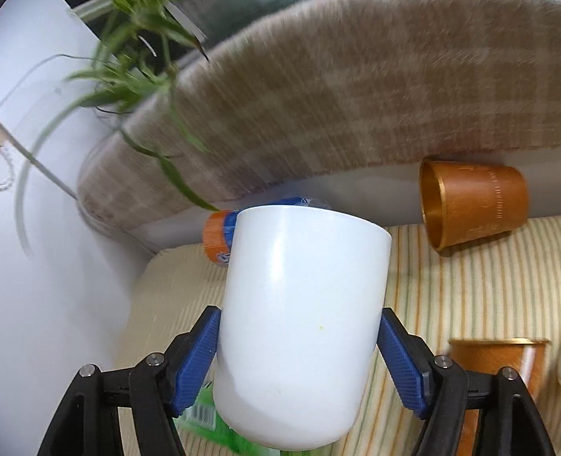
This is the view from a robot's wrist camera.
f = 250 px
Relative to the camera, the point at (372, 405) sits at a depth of 0.145 m.
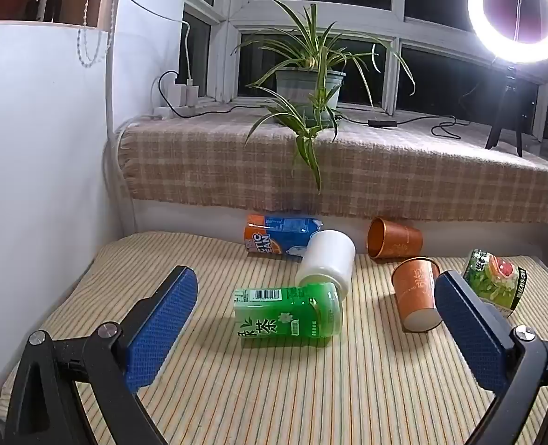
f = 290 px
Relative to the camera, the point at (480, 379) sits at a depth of 0.060 m.
